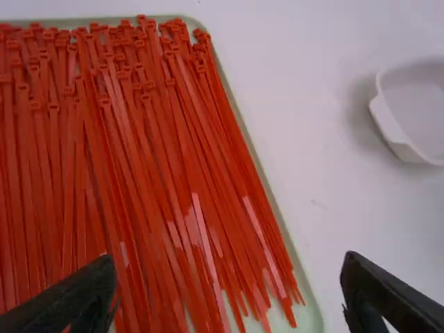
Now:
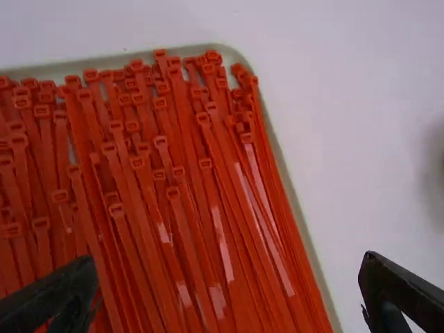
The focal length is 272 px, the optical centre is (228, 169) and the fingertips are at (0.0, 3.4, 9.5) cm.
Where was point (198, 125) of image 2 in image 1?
[166, 59]
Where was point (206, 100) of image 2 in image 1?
[172, 45]
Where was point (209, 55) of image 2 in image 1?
[176, 21]
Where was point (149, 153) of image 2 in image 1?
[131, 73]
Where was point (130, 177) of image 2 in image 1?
[117, 85]
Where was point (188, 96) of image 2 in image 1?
[160, 43]
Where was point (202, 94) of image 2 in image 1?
[169, 42]
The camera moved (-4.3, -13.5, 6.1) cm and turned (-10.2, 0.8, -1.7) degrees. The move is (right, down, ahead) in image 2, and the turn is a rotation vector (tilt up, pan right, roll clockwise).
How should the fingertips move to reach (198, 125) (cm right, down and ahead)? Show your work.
Same point in image 1: (166, 59)
Lens distortion: small
With the camera's turn undone = (166, 59) rotated by (10.2, -0.8, 1.7) degrees = (160, -5)
Shift in y = -5 - 125 = -130 px
Pixels from centre = -5 - 169 = -174 px
Depth = (focal length * move down - pixels from centre * move ahead) / shift = (272 * (-13.5) - (-174) * 6.1) / (-130) = (-3672 - (-1061.4)) / (-130) = -2610.6 / (-130) = 20.1 cm
Right of the camera = (x - centre x) * depth / focal length = (198 - 228) * 20.1 / 272 = -2.2 cm
Down from the camera = (y - centre y) * depth / focal length = (125 - 169) * 20.1 / 272 = -3.3 cm
From the fingertips = (right, down, depth) - fingertips = (-2.2, -3.3, 20.1) - (0.0, 3.4, 9.5) = (-2.2, -6.7, 10.6) cm
Between the fingers? no
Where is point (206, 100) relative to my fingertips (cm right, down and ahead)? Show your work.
Same point in image 1: (172, 45)
Lens distortion: small
With the camera's turn undone = (172, 45) rotated by (10.2, -0.8, 1.7) degrees = (167, -22)
Shift in y = -22 - 100 = -122 px
Pixels from centre = -22 - 169 = -191 px
Depth = (focal length * move down - pixels from centre * move ahead) / shift = (272 * (-13.5) - (-191) * 6.1) / (-122) = (-3672 - (-1165.1)) / (-122) = -2506.9 / (-122) = 20.5 cm
Right of the camera = (x - centre x) * depth / focal length = (206 - 228) * 20.5 / 272 = -1.7 cm
Down from the camera = (y - centre y) * depth / focal length = (100 - 169) * 20.5 / 272 = -5.2 cm
From the fingertips = (right, down, depth) - fingertips = (-1.7, -5.2, 20.5) - (0.0, 3.4, 9.5) = (-1.7, -8.6, 11.0) cm
Between the fingers? no
